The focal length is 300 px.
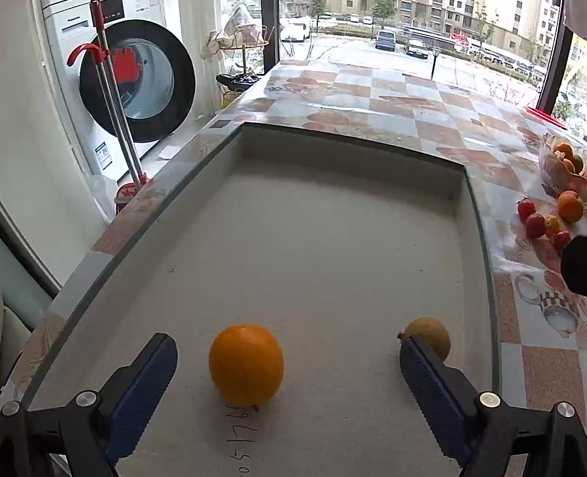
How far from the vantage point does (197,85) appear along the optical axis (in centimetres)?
144.2

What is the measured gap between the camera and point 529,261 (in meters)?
0.197

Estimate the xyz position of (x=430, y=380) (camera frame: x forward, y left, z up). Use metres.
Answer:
(0.079, -0.043, -0.044)

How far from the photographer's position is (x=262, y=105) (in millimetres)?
390

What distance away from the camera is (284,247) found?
7.95 inches

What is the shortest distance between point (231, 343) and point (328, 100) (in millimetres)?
383

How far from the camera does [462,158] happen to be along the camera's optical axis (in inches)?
11.89

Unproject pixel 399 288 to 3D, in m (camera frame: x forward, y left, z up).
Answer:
(0.178, -0.067, -0.031)

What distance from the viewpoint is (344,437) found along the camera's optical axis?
117 millimetres

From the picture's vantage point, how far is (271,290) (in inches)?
6.95

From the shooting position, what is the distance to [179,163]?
28.2cm

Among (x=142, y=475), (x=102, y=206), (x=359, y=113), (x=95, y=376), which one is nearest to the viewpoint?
(x=142, y=475)

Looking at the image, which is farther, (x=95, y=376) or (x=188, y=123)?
(x=188, y=123)

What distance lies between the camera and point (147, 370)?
8.1 centimetres

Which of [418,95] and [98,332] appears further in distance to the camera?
[418,95]

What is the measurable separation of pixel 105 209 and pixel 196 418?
3.097 feet

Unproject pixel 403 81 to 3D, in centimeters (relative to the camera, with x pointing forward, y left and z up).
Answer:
(50.2, -21.5, 30.8)

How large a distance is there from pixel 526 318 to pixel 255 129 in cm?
27.6

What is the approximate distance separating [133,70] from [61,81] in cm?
30.8

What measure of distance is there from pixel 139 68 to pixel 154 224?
3.066ft

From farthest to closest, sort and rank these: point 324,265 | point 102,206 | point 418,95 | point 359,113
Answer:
point 102,206 > point 418,95 > point 359,113 > point 324,265

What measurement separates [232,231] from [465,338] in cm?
17.1

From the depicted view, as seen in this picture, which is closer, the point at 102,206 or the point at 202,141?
the point at 202,141
